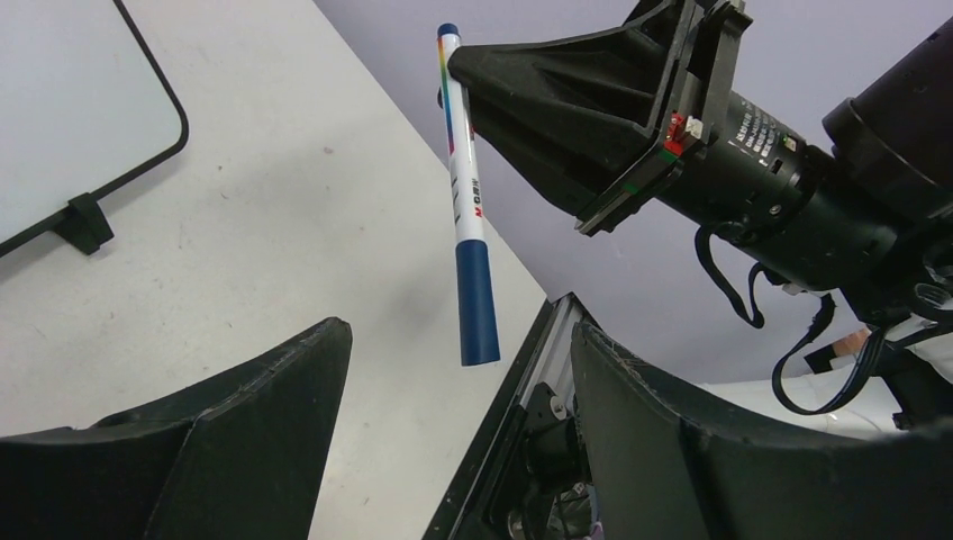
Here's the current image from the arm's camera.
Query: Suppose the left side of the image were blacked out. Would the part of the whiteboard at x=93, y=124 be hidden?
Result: Yes
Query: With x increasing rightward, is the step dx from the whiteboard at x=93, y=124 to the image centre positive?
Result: Yes
